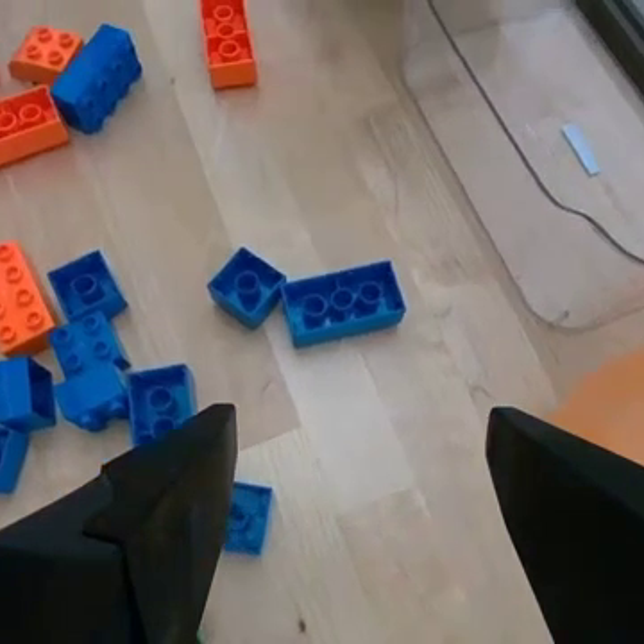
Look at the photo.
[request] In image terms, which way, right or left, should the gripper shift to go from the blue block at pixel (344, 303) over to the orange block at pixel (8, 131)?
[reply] left
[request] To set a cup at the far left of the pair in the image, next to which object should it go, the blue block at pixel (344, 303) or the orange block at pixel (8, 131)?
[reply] the orange block
